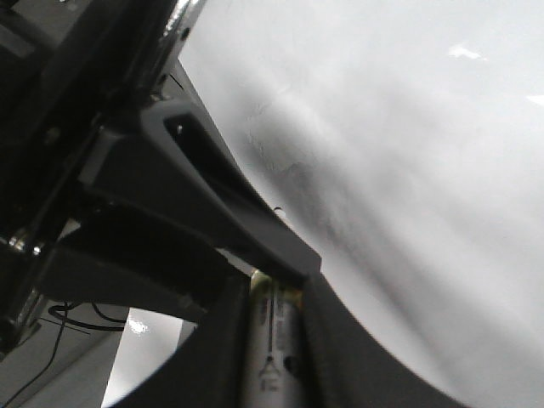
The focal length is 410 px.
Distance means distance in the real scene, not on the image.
The spot at 367,40 and the spot at 19,190 are 21.1 centimetres apart.
The spot at 321,216 has a depth from the camera of 30.7 centimetres.
Weighing the spot at 372,353 against the spot at 367,40 for camera distance, the nearer is the spot at 372,353.
